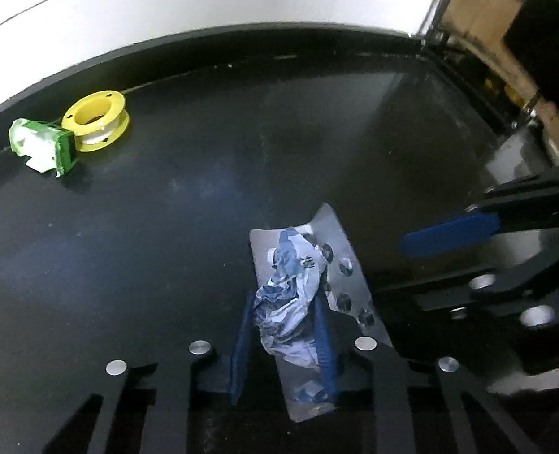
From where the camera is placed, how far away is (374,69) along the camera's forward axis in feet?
1.018

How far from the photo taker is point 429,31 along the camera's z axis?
1.165 ft

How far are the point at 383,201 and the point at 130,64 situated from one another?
0.244 meters

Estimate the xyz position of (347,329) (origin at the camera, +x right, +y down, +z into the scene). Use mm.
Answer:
(24, 36, 90)

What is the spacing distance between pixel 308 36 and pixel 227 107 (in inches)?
6.06

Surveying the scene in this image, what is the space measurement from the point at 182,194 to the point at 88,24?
7.01 inches

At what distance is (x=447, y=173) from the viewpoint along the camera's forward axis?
0.235 m

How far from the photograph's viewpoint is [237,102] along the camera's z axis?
219mm

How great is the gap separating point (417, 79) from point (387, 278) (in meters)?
0.331

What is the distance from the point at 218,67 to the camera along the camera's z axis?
0.243 meters

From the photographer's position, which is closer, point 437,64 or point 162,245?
point 162,245

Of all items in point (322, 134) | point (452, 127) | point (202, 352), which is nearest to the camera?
point (202, 352)

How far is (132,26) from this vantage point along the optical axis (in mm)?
168

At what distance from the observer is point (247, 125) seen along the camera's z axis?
0.207 m

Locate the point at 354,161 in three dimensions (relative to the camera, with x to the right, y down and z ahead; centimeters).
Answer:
(6.0, -5.2, 21.1)

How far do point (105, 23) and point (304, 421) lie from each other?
1.038 feet

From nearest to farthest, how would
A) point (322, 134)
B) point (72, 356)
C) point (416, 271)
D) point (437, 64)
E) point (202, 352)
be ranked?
point (202, 352)
point (72, 356)
point (416, 271)
point (322, 134)
point (437, 64)

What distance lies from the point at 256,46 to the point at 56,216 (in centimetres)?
24.6

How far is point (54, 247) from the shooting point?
5.15 inches

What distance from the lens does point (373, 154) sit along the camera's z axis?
22.0cm

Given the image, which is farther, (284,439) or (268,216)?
(268,216)

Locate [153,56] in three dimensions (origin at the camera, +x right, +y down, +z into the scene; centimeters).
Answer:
(-11.3, -15.3, 19.4)
